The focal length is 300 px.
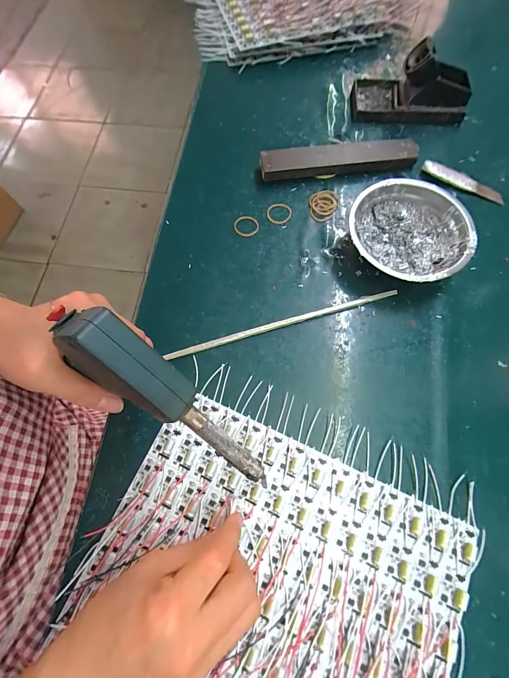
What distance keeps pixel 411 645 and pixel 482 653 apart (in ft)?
0.182

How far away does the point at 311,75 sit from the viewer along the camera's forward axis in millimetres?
435

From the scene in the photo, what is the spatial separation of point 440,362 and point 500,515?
13.8cm

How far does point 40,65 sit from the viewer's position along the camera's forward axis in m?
1.549

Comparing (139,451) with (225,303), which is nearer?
(139,451)

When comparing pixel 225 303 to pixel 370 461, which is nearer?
pixel 370 461

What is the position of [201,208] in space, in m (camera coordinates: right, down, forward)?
(-0.066, -0.160, 0.369)

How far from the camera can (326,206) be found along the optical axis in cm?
36.6

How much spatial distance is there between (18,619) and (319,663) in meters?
0.257

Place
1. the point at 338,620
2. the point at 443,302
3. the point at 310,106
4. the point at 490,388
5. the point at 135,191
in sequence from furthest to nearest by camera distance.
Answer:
the point at 135,191, the point at 310,106, the point at 443,302, the point at 490,388, the point at 338,620

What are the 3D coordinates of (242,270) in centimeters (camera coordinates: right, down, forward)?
(-1.4, -7.8, 34.4)

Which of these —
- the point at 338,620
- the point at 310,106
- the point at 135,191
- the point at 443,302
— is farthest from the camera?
the point at 135,191

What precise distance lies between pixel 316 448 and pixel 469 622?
0.564 feet

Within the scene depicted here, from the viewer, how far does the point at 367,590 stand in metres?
0.241

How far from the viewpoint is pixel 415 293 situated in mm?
326

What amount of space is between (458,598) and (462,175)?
17.20 inches

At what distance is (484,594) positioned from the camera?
242mm

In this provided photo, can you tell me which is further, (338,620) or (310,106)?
(310,106)

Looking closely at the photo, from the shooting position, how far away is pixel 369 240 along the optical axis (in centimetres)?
34.5

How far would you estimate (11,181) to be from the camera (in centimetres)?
137.4

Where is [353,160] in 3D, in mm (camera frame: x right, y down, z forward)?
(121, -218, 366)

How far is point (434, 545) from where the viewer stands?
0.252 m

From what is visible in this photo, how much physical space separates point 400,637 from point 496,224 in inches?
16.54
